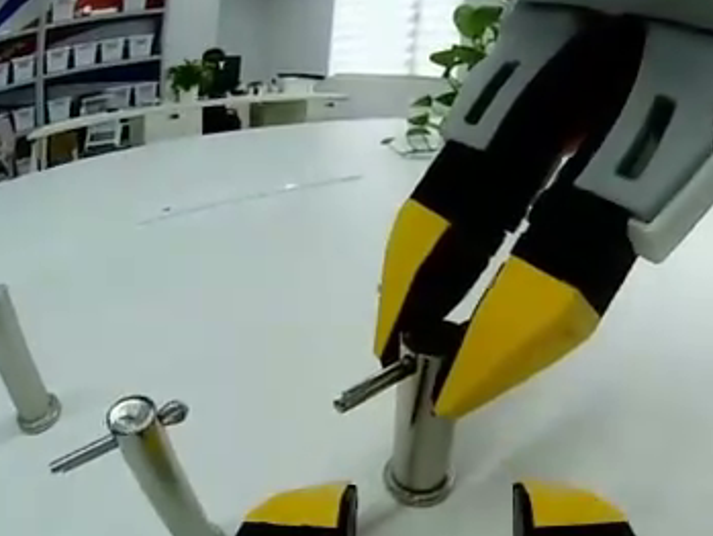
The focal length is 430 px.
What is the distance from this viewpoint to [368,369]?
204 millimetres

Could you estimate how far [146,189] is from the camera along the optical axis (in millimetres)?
523

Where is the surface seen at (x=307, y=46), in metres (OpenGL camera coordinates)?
(-0.625, 2.481, -4.379)

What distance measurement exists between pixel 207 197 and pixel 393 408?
1.244 feet

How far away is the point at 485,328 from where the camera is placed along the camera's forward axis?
99mm

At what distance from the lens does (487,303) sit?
10.1 cm

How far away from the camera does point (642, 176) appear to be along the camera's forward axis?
0.082 metres

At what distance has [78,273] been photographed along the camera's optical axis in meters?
0.297

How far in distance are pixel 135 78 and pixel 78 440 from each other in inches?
208.60

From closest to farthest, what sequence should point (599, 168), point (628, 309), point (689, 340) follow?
1. point (599, 168)
2. point (689, 340)
3. point (628, 309)

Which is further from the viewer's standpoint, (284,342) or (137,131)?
(137,131)

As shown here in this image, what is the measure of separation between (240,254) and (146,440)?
0.821 feet

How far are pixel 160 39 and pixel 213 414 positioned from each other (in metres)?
5.448

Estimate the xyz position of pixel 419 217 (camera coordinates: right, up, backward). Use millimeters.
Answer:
(18, 15, -123)

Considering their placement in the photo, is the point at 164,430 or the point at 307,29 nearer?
the point at 164,430

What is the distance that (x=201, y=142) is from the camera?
0.900 m

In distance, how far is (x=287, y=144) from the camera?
0.829 meters

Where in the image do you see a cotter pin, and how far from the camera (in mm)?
[113,434], 82 mm
